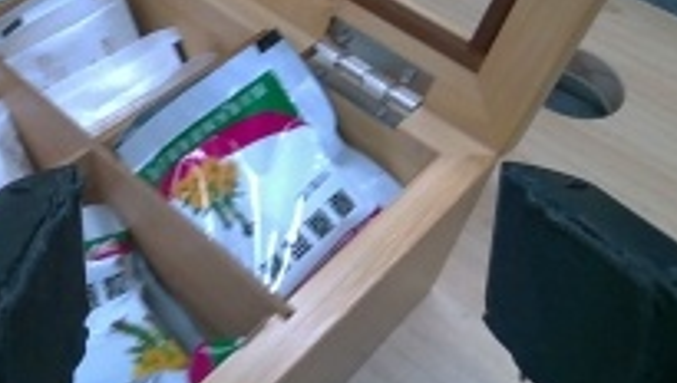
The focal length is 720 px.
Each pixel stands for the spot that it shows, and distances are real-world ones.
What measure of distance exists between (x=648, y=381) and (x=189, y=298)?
5.49 inches

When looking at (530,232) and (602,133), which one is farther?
(602,133)

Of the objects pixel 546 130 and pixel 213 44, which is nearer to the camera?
pixel 213 44

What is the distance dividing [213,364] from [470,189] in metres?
0.09

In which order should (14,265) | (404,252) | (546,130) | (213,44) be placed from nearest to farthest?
(14,265)
(404,252)
(213,44)
(546,130)

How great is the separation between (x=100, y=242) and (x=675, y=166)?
0.24m

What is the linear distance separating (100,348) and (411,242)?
8.2 centimetres

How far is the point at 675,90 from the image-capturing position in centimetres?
35.7

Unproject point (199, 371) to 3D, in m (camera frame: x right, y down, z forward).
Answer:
(-0.031, 0.040, 0.160)

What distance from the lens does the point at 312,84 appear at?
0.725 feet

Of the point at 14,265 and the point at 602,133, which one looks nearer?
the point at 14,265

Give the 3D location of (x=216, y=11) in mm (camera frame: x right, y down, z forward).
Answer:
(-41, -60, 233)

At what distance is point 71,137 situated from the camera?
0.19 metres

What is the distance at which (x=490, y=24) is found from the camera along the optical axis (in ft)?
0.66

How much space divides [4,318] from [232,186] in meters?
0.15

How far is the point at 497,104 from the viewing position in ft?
0.68

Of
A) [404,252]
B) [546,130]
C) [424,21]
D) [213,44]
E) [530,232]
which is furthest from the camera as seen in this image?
[546,130]

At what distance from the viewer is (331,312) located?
171 millimetres

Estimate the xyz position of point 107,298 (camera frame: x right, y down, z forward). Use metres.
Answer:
(-0.062, 0.029, 0.187)

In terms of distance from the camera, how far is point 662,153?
329mm

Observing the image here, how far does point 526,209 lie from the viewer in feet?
0.31

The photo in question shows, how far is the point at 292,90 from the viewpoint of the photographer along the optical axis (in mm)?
221

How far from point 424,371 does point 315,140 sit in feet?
0.29
